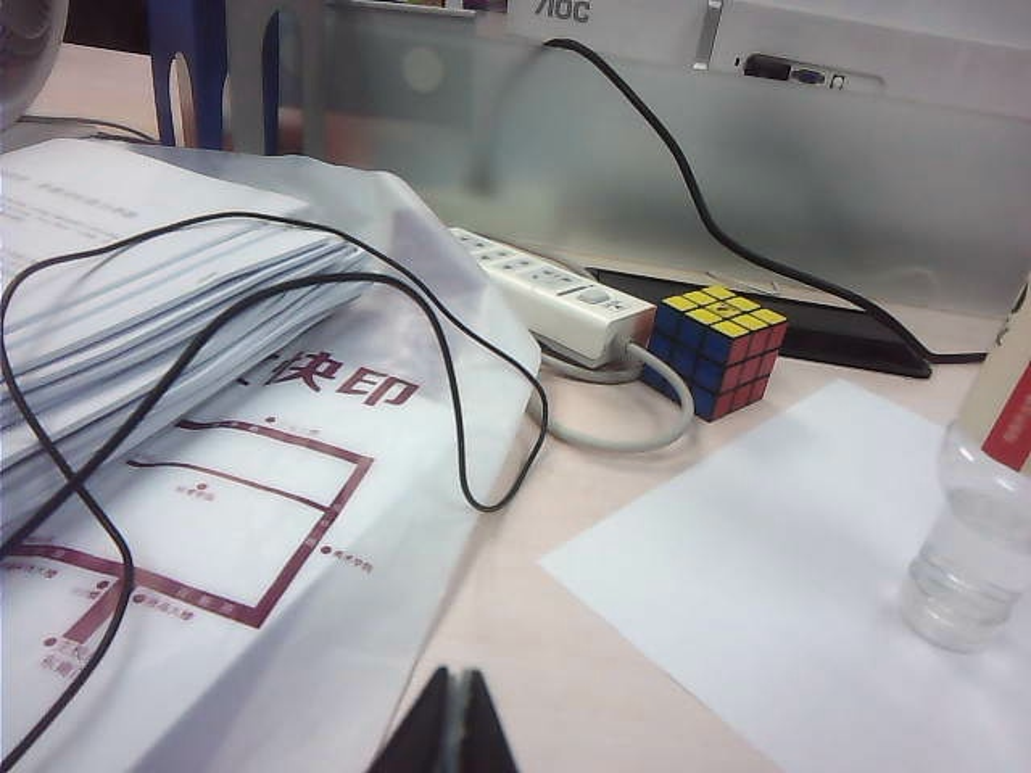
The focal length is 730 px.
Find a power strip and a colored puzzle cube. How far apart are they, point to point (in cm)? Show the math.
Power strip: pixel (588, 321), depth ≈ 44.9 cm
Colored puzzle cube: pixel (714, 334), depth ≈ 42.3 cm
Offset in the image plane ≈ 7.1 cm
Depth offset = 44.9 - 42.3 = 2.6 cm
Total distance = √(offset in the image plane² + depth offset²) = √(7.1² + 2.6²) = 7.6 cm
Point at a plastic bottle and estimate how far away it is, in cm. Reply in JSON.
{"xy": [968, 578], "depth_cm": 29.2}
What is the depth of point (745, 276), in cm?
66.3
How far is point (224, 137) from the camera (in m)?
0.508
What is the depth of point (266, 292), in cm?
35.2
